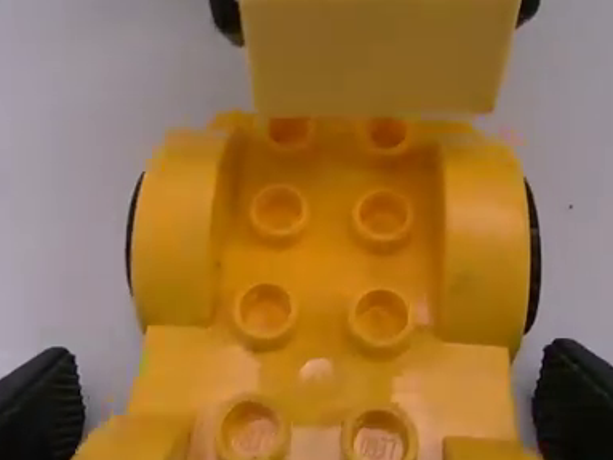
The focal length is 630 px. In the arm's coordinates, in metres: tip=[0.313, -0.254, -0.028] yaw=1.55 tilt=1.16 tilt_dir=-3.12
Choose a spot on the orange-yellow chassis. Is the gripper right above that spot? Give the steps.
Orange-yellow chassis: at (317, 355)
Spot straight below the gripper: (309, 378)
Error right in the picture ≈ 0.002 m
Error up in the picture ≈ -0.001 m
Picture right, in the arm's axes = (cos(yaw), sin(yaw)) = (cos(1.55), sin(1.55)) = (0.021, 1.000)
Picture up, in the arm's axes = (-sin(yaw), cos(yaw)) = (-1.000, 0.021)
Move = error right * picture right + error up * picture up = 0.002 * (0.021, 1.000) + (-0.001) * (-1.000, 0.021) = (0.001, 0.002) m
Goal = tip + move = (0.313, -0.254) + (0.001, 0.002) = (0.314, -0.252) m
Length of the move = sqrt(0.001^2 + 0.002^2) = 0.002 m
Lined up (within 0.02 m)? 0.002 < 0.02, so yes
